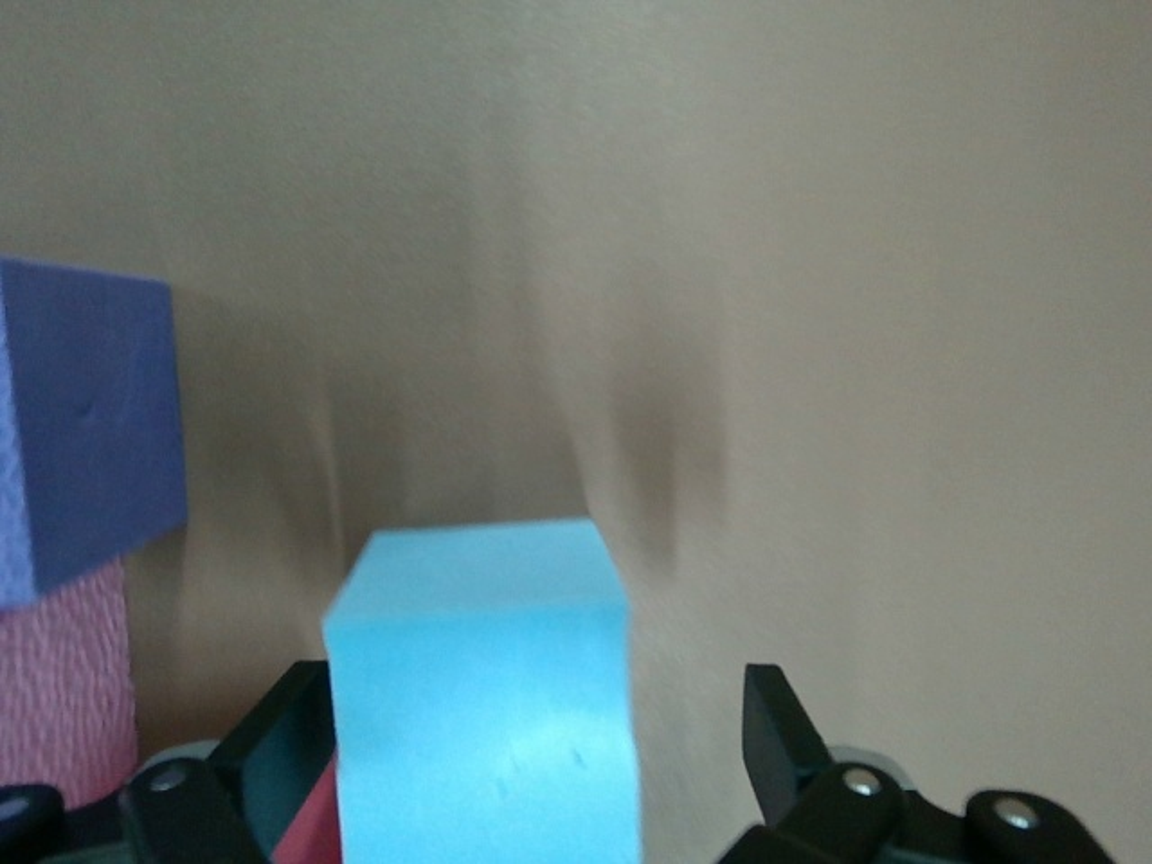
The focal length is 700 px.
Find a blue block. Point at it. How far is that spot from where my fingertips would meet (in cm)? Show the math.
Where the fingertips would meet: at (537, 703), depth ≈ 16.4 cm
Blue block: at (477, 639), depth ≈ 12.3 cm
Ahead = object depth - fingertip depth = 12.3 - 16.4 = -4.1 cm
Right of the fingertips ≈ -0.8 cm
Down from the fingertips ≈ -2.7 cm
Straight-line distance = √(ahead² + right² + down²) = √((-4.1)² + (-0.8)² + (-2.7)²) = 5.0 cm
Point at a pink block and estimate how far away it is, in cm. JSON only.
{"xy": [65, 683], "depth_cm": 15.6}
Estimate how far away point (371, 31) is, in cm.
16.7
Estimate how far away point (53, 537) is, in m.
0.12
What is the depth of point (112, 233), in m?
0.17
